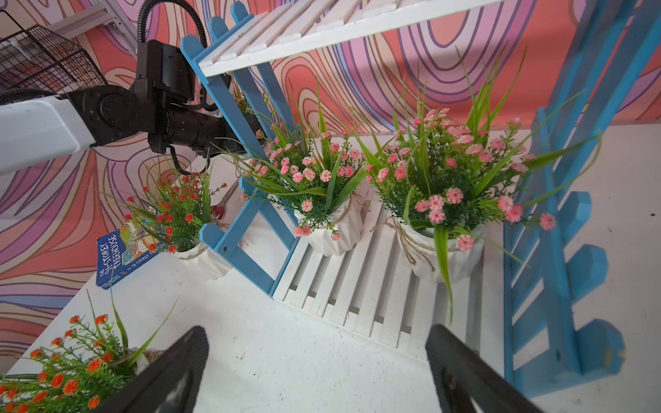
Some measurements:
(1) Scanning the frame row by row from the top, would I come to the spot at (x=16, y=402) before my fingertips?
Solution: No.
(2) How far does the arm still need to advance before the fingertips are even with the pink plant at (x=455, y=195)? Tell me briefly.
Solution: Estimated 0.10 m.
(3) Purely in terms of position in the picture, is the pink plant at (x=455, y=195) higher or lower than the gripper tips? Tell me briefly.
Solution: The pink plant at (x=455, y=195) is higher in the picture.
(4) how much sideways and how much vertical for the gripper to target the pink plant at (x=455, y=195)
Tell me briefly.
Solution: I'd say 0.10 m to the right and 0.02 m up.
